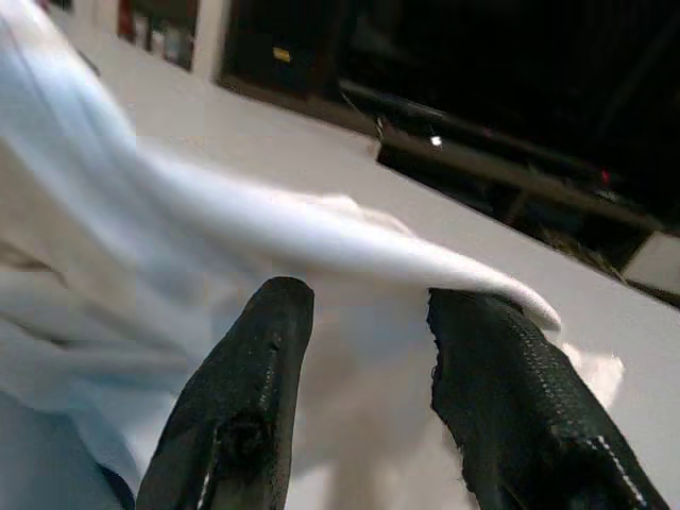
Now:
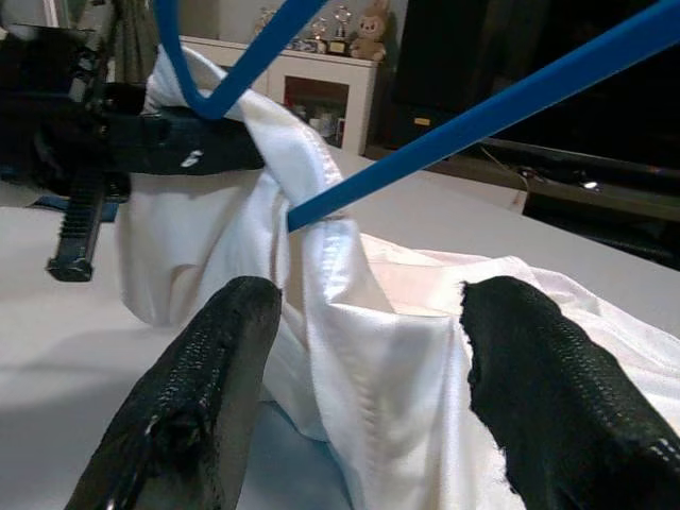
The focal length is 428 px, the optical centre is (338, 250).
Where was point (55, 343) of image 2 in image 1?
out of view
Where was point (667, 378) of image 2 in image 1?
hidden
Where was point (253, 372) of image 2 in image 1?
on the gripper
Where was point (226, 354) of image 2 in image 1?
on the gripper
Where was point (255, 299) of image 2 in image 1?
on the gripper
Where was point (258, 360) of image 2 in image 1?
on the gripper
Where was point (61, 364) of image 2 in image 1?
out of view
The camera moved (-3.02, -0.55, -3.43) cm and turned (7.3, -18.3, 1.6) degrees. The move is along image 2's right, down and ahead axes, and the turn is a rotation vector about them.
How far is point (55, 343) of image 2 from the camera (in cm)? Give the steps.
Same point in image 1: out of view, so can't triangulate
Depth by eye: about 30.6 cm
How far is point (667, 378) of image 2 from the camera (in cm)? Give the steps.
Same point in image 1: hidden, so can't triangulate
Depth by eye: about 34.5 cm
